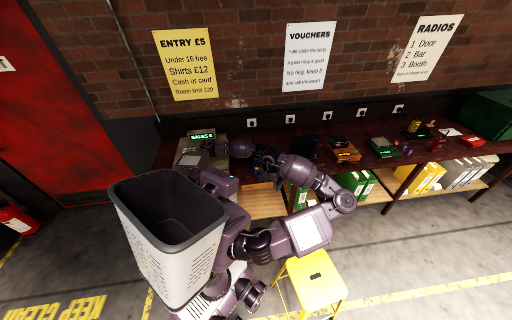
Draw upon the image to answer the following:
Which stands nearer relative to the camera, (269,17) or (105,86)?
(269,17)

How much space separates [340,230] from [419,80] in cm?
160.3

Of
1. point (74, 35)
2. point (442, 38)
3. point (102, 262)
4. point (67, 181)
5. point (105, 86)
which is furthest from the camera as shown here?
point (67, 181)

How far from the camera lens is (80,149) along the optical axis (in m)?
1.744

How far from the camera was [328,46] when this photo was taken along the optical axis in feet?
4.664

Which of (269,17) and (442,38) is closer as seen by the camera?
(269,17)

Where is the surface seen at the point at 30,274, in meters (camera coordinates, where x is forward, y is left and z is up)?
(1.712, 2.062, -1.047)

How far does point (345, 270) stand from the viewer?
1.667 metres

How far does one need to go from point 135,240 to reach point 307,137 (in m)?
1.231

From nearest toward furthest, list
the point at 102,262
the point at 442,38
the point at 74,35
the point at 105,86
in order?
the point at 74,35, the point at 105,86, the point at 442,38, the point at 102,262

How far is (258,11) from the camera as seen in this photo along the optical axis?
1.227m

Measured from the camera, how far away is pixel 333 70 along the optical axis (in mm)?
1552

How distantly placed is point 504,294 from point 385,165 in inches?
57.48

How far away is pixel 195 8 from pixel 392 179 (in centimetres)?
238.8

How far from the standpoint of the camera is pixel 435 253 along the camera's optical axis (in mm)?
1751

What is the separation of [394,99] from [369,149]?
2.218ft

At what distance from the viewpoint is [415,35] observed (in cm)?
145.3

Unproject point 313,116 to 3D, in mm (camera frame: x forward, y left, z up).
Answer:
(1762, -541, 409)

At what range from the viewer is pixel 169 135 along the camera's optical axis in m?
1.690

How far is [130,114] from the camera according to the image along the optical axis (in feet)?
5.143

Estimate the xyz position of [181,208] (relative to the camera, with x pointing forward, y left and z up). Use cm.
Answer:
(74.0, 29.5, -19.2)

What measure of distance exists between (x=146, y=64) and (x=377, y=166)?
73.08 inches

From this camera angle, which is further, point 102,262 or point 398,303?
point 102,262
